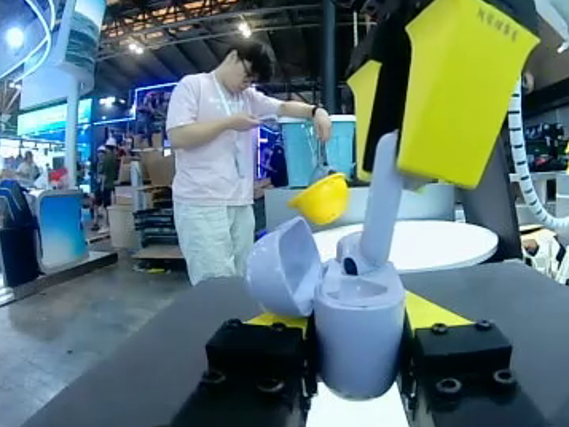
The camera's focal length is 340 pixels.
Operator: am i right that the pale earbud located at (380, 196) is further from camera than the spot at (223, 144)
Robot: no
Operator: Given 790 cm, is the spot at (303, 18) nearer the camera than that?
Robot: yes
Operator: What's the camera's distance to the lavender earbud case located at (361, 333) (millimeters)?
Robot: 79 mm
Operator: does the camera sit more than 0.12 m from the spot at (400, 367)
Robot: no
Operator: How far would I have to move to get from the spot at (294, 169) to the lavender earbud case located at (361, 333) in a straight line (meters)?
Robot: 1.427 m
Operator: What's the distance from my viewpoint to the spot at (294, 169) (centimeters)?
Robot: 148.8 cm
